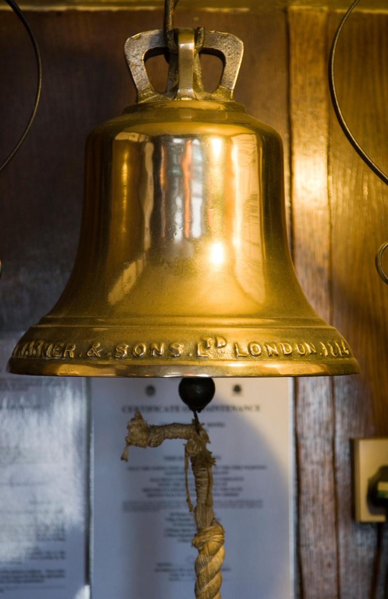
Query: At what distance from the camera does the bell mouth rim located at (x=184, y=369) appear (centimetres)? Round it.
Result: 92 cm
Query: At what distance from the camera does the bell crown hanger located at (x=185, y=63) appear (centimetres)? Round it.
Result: 103 cm
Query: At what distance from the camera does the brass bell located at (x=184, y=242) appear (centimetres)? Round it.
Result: 101 cm
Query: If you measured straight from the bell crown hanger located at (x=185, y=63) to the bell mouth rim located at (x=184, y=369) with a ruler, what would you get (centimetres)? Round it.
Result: 29 cm
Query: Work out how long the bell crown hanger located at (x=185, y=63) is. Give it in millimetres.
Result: 103 mm
